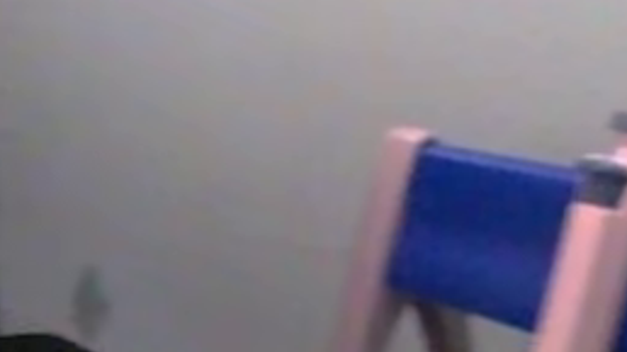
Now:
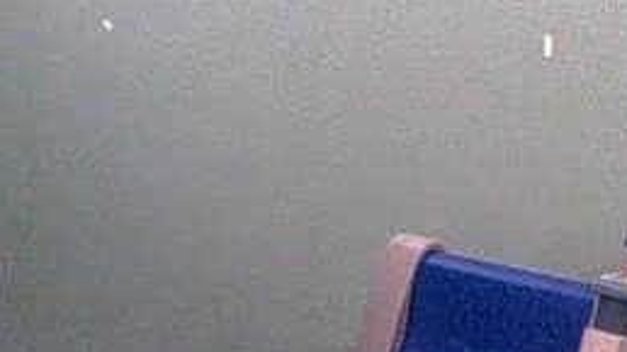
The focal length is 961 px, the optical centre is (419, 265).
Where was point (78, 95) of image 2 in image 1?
[71, 4]
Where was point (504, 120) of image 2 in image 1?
[495, 21]
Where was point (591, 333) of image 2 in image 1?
[580, 208]
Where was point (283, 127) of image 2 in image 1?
[277, 32]
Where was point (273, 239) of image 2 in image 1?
[268, 143]
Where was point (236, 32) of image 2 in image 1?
out of view
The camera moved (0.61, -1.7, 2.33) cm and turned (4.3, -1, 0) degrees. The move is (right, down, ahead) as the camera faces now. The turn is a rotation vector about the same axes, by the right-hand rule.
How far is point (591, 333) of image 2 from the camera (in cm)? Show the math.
Same point in image 1: (580, 208)
Lens distortion: small
With the camera's turn undone = (580, 208) rotated by (-4.3, 1, 0) degrees = (597, 280)
Shift in y = 280 - 333 = -53 px
Pixels from centre = 280 - 265 = 15 px
Depth = (focal length * move down - pixels from centre * move ahead) / shift = (961 * (-1.7) - 15 * 2.33) / (-53) = (-1633.7 - 34.95) / (-53) = -1668.65 / (-53) = 31.5 cm
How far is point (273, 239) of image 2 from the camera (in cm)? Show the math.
Same point in image 1: (268, 143)
Lens distortion: small
With the camera's turn undone = (268, 143) rotated by (-4.3, 1, 0) degrees = (286, 216)
Shift in y = 216 - 239 = -23 px
Pixels from centre = 216 - 265 = -49 px
Depth = (focal length * move down - pixels from centre * move ahead) / shift = (961 * (-1.7) - (-49) * 2.33) / (-23) = (-1633.7 - (-114.17)) / (-23) = -1519.53 / (-23) = 66.1 cm
